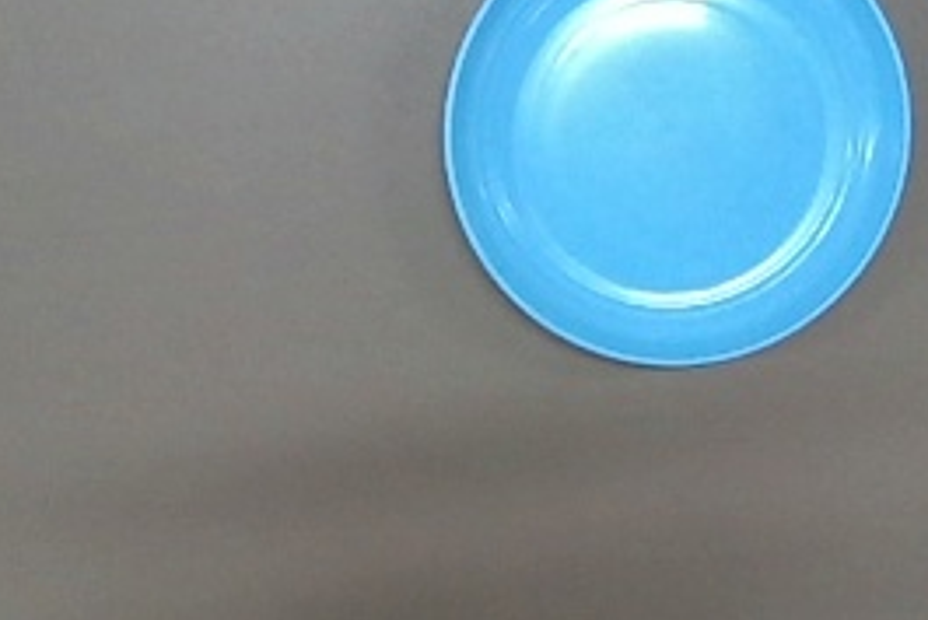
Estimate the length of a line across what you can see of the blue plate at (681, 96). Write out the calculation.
Actual size ≈ 19.5 cm
Opposite edges: (446, 131), (908, 131)
Size in pixels = 908 - 446 = 462 px
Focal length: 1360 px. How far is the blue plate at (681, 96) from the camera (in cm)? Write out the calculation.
Depth = focal length * actual size / size in pixels = 1360 * 19.5 / 462 = 57.4 cm
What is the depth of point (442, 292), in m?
0.60
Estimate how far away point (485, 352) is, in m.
0.61
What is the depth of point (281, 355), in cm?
60.5
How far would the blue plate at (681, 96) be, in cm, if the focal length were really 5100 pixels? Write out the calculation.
Depth = focal length * actual size / size in pixels = 5100 * 19.5 / 462 = 215.3 cm
